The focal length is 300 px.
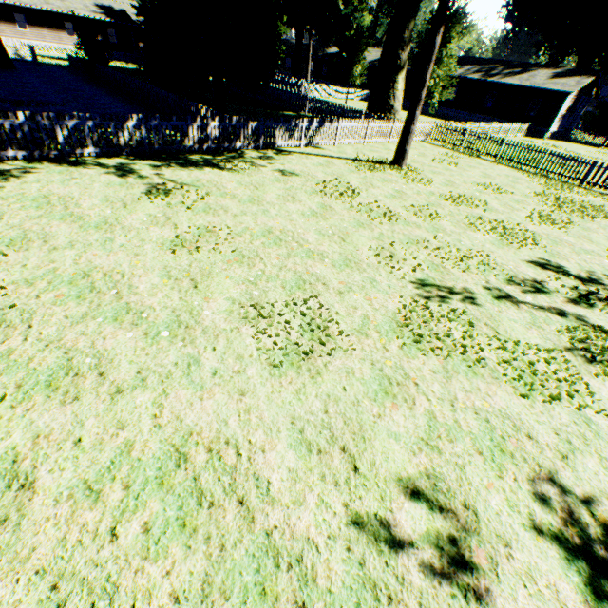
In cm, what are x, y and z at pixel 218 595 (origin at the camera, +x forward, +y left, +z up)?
(249, 70, -238)

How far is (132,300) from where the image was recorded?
16.7 ft

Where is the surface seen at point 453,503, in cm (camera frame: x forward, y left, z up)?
(327, -161, -214)

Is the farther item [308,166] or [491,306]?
[308,166]

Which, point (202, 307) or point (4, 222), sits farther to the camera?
point (4, 222)

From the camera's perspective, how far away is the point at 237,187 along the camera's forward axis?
9914mm

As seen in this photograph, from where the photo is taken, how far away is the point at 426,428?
392 centimetres

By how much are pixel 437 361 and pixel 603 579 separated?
272cm

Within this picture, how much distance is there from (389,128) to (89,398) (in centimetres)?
2133

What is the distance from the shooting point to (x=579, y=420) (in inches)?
171

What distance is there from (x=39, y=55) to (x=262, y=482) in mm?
55254

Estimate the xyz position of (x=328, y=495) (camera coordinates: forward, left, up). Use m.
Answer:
(3.17, -0.25, -1.99)

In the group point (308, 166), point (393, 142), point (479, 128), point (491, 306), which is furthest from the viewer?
point (479, 128)

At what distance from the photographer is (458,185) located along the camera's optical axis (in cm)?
1374

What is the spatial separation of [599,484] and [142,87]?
2501cm

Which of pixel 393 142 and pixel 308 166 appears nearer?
pixel 308 166

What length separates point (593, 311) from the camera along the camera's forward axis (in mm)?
6730

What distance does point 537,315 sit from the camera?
630 cm

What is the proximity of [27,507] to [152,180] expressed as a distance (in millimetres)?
9095

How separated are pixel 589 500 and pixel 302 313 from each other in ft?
14.1

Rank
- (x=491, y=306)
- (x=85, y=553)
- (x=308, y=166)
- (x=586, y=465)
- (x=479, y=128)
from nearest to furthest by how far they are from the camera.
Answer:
(x=85, y=553) → (x=586, y=465) → (x=491, y=306) → (x=308, y=166) → (x=479, y=128)

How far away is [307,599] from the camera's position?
8.30ft

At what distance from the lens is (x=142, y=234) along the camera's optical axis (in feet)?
22.4
